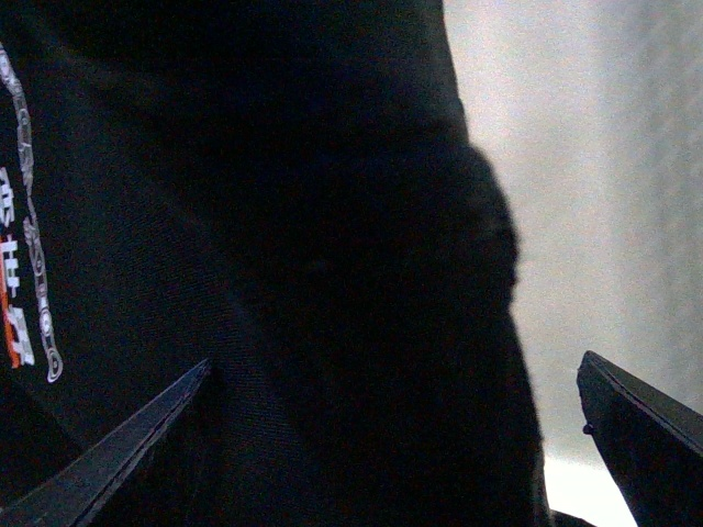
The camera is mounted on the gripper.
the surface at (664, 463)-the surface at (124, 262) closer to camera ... the surface at (664, 463)
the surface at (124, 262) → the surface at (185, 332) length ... 3.3 centimeters
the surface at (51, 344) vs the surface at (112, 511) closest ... the surface at (112, 511)
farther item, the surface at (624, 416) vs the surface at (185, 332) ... the surface at (185, 332)
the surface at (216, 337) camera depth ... 10.2 centimeters
